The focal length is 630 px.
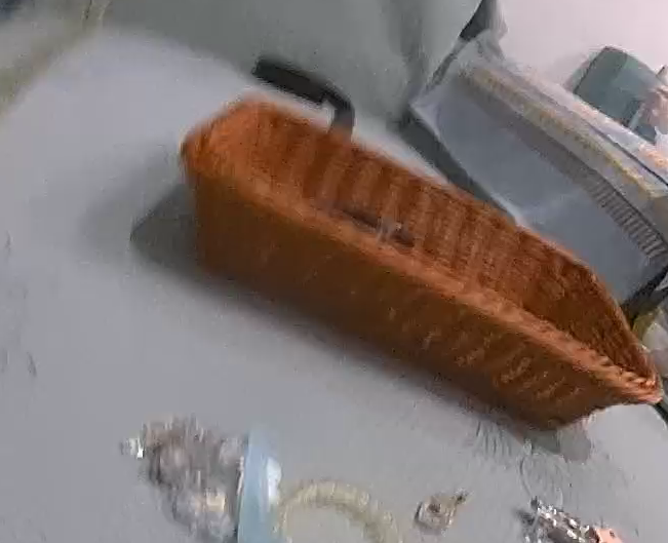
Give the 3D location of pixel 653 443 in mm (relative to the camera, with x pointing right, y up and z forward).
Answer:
(253, -127, 440)

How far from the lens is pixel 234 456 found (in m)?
0.218

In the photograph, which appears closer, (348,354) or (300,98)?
(348,354)

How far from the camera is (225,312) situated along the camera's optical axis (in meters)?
0.301

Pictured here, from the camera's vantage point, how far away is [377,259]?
0.285 meters

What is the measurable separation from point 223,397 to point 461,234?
0.878 feet

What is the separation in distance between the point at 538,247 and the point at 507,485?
0.233m

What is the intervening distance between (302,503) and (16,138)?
0.321m

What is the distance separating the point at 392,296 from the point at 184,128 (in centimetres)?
32.3

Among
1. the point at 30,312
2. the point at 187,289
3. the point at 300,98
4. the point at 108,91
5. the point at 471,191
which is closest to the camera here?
the point at 30,312

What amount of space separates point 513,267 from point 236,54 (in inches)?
32.06

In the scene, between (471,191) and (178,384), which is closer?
(178,384)

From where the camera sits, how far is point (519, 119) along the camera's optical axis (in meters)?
0.963

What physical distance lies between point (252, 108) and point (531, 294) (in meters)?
0.246

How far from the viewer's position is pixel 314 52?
1145 mm

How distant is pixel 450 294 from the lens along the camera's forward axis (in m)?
0.288

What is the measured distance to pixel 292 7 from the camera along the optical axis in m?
1.110

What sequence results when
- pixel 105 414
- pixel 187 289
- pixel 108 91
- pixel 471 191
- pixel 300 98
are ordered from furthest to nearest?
pixel 300 98, pixel 471 191, pixel 108 91, pixel 187 289, pixel 105 414

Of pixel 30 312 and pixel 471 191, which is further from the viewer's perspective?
pixel 471 191

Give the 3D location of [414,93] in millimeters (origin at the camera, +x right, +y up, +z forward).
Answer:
(152, 358, 1219)

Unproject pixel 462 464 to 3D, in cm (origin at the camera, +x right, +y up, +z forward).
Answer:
(6.0, -8.8, 27.9)

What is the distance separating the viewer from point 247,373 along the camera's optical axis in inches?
10.54

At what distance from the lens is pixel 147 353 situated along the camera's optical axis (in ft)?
0.817
